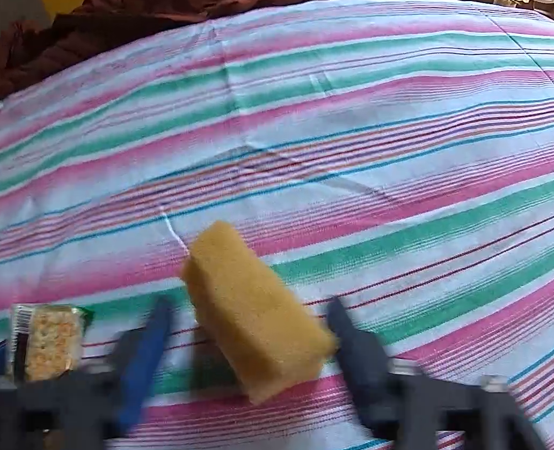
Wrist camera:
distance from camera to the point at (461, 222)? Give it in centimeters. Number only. 17.1
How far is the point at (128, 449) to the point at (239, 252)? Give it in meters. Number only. 0.123
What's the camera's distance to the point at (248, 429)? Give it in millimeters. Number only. 131
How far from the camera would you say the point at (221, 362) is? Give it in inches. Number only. 5.8
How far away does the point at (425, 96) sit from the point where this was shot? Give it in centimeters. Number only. 21.8
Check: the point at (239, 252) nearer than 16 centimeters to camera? Yep.
